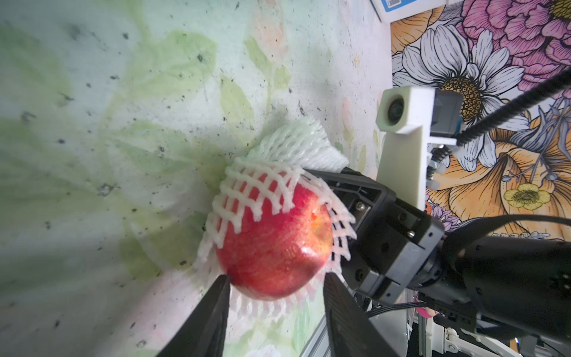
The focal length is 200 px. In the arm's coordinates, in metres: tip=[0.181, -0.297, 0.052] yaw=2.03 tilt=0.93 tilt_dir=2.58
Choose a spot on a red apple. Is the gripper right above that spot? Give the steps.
Red apple: pixel (271, 241)
Going straight down, the gripper lands at: (279, 285)
Gap right in the image ≈ -0.004 m
Gap up in the image ≈ 0.021 m
Image right, in the arm's axes = (cos(yaw), sin(yaw)) = (cos(2.03), sin(2.03)) = (-0.443, 0.896)
Image up, in the arm's axes = (-sin(yaw), cos(yaw)) = (-0.896, -0.443)
Move = gap right · image right + gap up · image up = -0.004 · (-0.443, 0.896) + 0.021 · (-0.896, -0.443) = (-0.017, -0.013) m
New position = tip + move = (0.181, -0.297) + (-0.017, -0.013) = (0.164, -0.310) m
Length of the move = √((-0.017)² + (-0.013)²) = 0.021 m
Lined up (within 0.02 m)? 0.021 ≥ 0.02, so no
